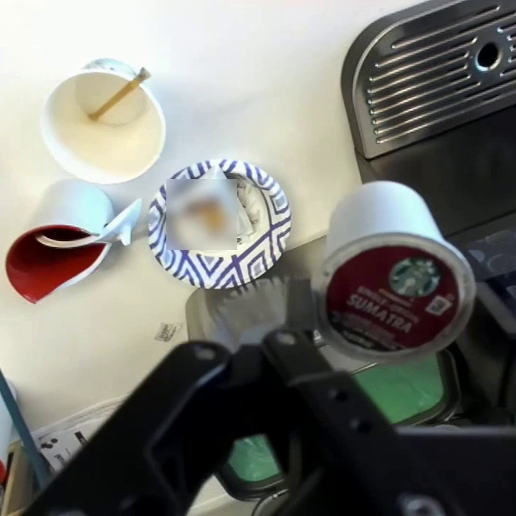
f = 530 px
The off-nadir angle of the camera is 34°.
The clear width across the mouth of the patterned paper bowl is 5.4 inches.
